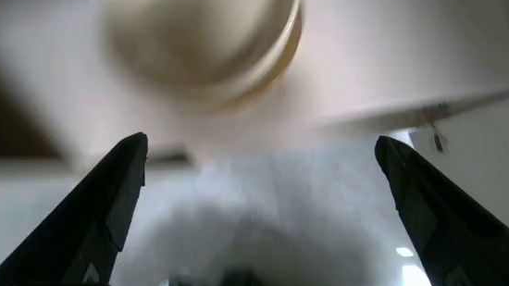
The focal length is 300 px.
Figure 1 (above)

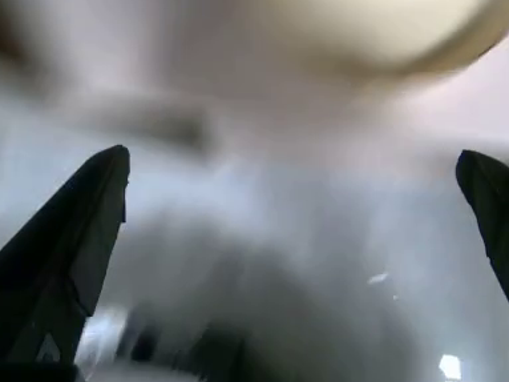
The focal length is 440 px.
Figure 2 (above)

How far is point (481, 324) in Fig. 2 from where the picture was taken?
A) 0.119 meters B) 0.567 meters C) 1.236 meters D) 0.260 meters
B
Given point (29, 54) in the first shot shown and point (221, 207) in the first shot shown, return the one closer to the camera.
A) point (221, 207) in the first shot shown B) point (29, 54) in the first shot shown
B
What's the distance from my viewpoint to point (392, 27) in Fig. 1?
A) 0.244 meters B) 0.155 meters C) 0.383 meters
A
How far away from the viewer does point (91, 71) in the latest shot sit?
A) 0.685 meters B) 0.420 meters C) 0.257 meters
C
